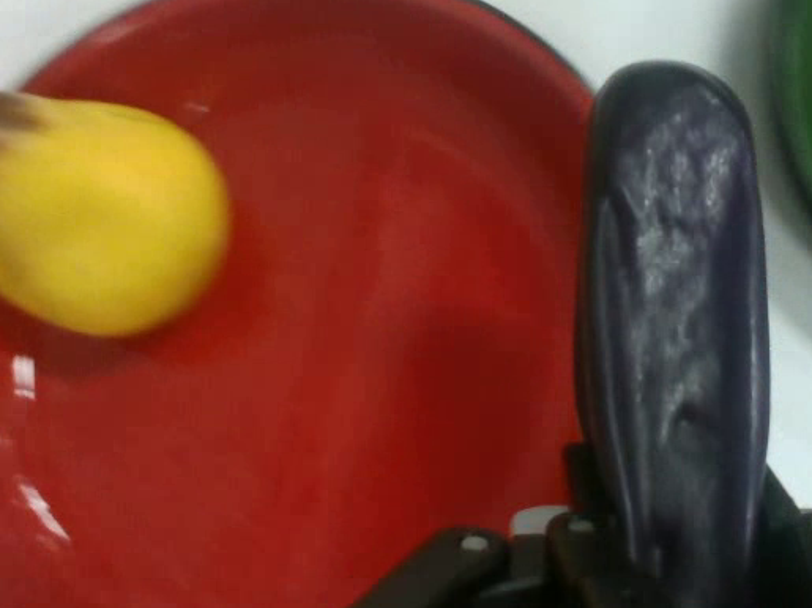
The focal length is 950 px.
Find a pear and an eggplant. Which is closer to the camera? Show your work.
Pear: at (96, 216), depth: about 27.2 cm
Eggplant: at (677, 344), depth: about 15.3 cm
Comparison: 15.3 < 27.2
Closer to the camera: eggplant
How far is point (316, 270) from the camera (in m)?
0.324
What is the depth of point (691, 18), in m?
0.338
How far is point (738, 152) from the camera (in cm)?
16.1
